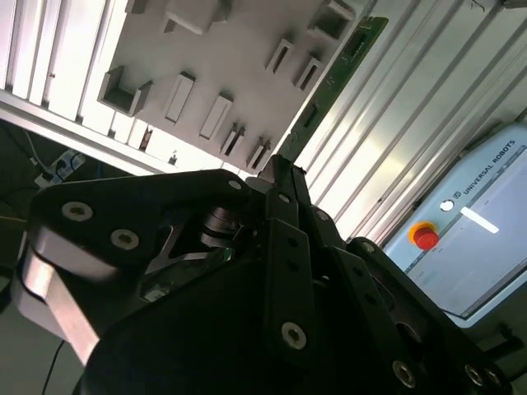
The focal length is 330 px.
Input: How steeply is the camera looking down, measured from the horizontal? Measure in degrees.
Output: 59°
